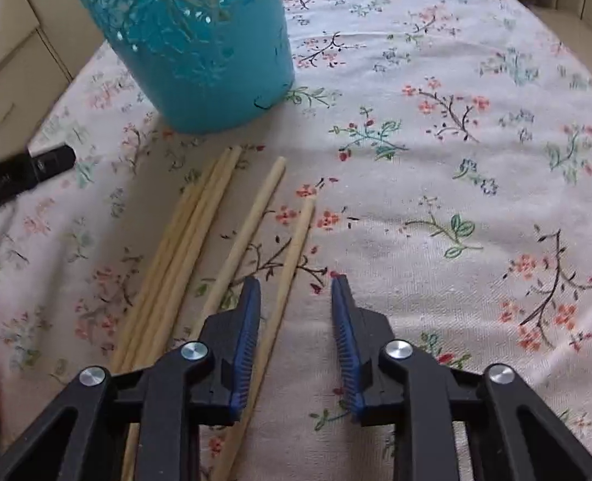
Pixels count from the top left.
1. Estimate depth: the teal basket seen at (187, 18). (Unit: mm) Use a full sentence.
The depth of the teal basket seen at (187, 18) is 128 mm.
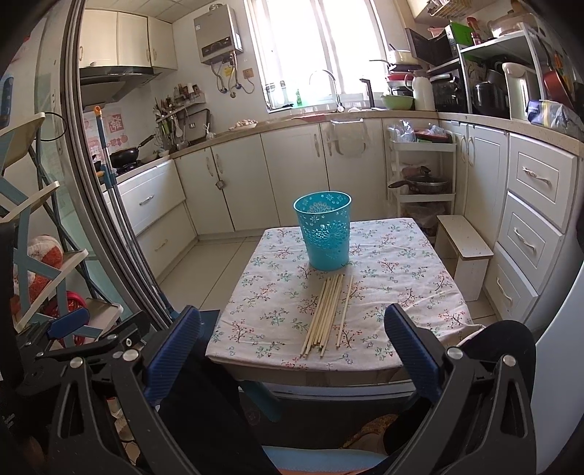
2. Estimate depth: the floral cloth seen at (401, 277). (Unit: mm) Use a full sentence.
The depth of the floral cloth seen at (401, 277) is 457 mm.
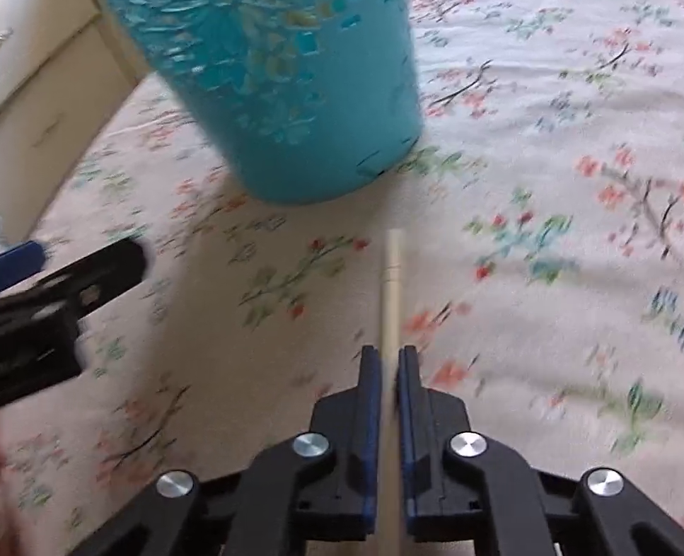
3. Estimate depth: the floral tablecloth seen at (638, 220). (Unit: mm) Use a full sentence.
The depth of the floral tablecloth seen at (638, 220) is 131 mm.
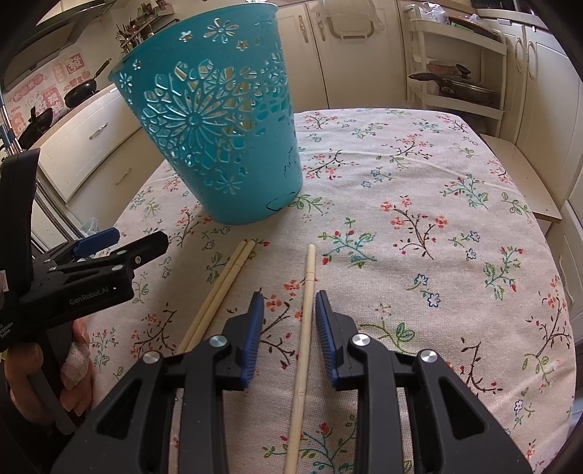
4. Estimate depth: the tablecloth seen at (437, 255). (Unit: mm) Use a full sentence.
The depth of the tablecloth seen at (437, 255) is 126 mm.
